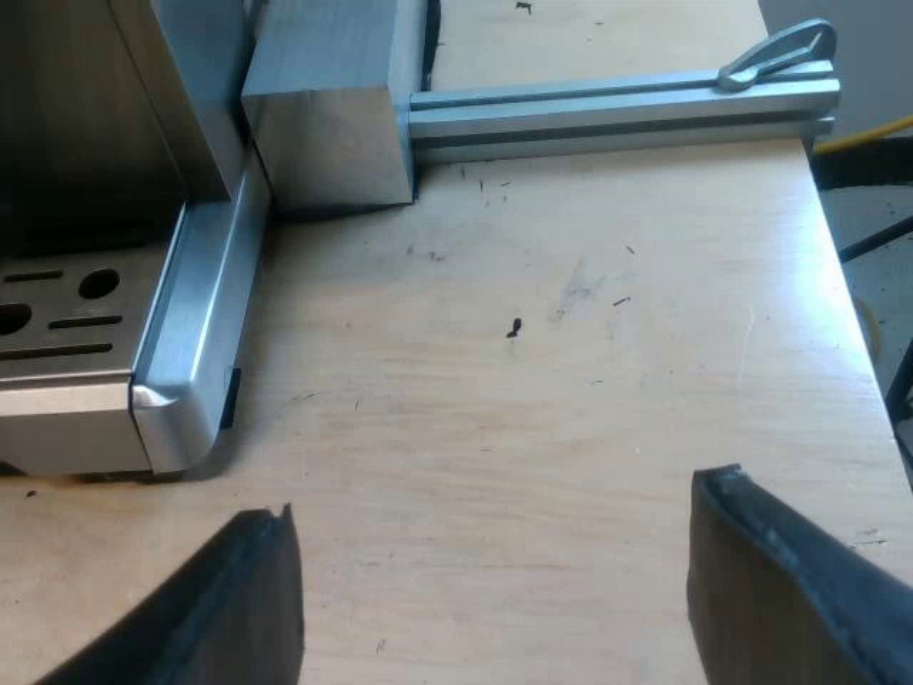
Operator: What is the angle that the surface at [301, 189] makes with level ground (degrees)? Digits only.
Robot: 89
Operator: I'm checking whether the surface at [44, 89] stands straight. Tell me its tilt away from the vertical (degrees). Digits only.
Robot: 1
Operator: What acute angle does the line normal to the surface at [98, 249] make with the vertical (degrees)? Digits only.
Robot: 1
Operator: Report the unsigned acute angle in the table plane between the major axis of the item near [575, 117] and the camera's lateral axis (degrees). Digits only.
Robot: 2
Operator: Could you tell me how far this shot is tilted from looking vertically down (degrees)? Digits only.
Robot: 40
